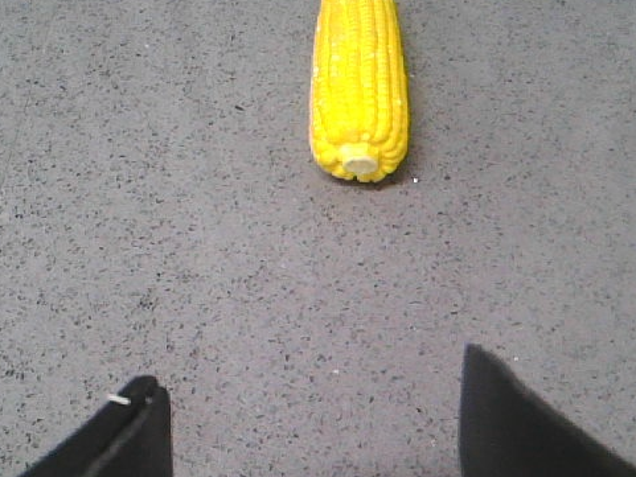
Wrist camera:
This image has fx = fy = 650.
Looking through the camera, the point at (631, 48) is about 16in away.
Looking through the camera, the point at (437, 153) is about 14in away.
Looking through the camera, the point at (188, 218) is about 13in away.
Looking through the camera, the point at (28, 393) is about 11in away.
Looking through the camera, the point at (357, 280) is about 12in away.
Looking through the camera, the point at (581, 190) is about 14in away.
